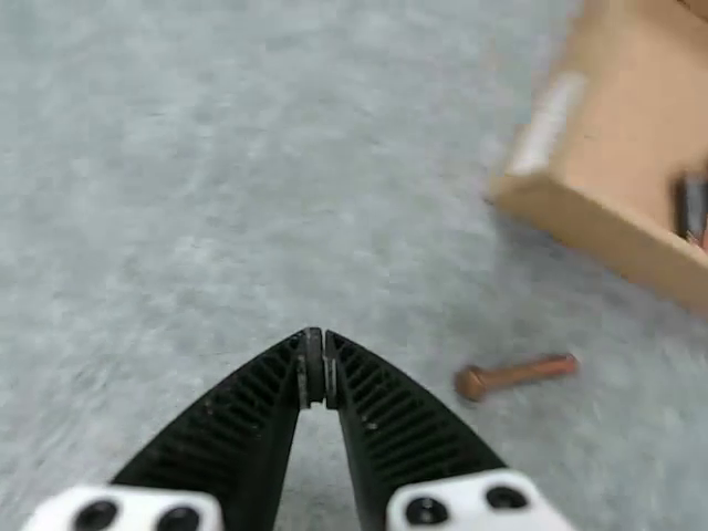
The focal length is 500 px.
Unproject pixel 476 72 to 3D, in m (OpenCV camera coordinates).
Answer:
(0.078, -0.105, 0.286)

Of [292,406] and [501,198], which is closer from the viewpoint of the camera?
[292,406]

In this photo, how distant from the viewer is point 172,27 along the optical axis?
10.27 inches

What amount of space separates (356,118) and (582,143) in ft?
0.45

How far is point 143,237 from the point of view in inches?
9.91

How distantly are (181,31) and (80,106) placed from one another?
6.4 centimetres

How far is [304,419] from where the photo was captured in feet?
0.86

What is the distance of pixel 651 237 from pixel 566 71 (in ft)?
0.33

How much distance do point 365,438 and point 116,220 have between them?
0.665 feet

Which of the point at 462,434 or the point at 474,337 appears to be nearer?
the point at 462,434

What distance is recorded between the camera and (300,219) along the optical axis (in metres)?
0.26

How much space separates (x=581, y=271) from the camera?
289 mm

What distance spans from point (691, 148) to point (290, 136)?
0.805 feet

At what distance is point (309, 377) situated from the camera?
122 mm

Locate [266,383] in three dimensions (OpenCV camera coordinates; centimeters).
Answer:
(-1.7, 2.8, 11.2)

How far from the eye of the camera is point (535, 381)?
11.08 inches

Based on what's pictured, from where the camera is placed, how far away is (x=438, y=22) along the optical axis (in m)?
0.28

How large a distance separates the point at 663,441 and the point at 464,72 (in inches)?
9.54

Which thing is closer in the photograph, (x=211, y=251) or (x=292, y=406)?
(x=292, y=406)

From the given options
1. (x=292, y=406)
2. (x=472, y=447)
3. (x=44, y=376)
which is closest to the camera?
(x=472, y=447)

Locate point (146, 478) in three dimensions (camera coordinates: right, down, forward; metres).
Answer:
(-0.031, 0.035, 0.081)

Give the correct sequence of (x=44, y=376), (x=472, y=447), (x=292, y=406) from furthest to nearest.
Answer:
(x=44, y=376)
(x=292, y=406)
(x=472, y=447)

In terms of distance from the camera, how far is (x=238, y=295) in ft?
0.85
